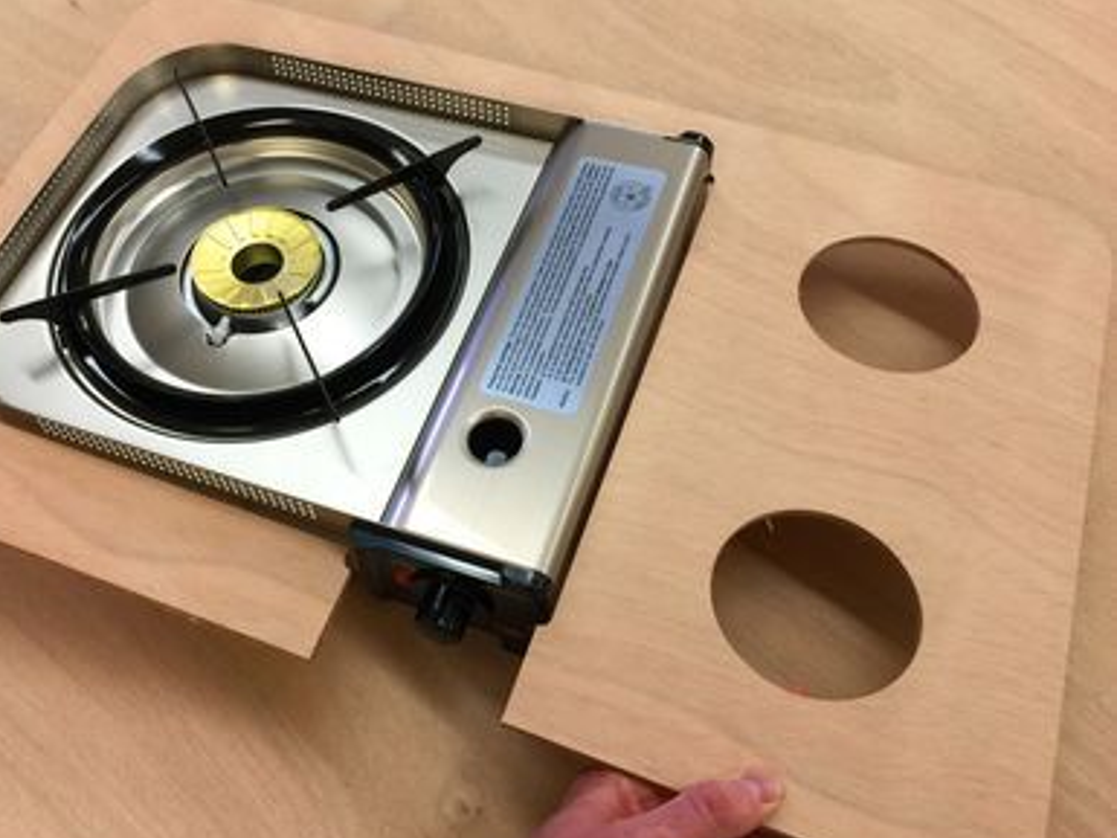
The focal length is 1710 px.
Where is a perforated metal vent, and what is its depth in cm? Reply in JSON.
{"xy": [178, 471], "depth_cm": 83.6}
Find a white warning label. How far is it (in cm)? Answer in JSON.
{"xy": [575, 285], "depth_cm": 86.8}
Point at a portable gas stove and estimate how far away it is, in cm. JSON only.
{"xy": [349, 314], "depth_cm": 89.9}
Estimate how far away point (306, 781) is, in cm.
84.0
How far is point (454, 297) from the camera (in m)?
0.878
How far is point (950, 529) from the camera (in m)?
0.796
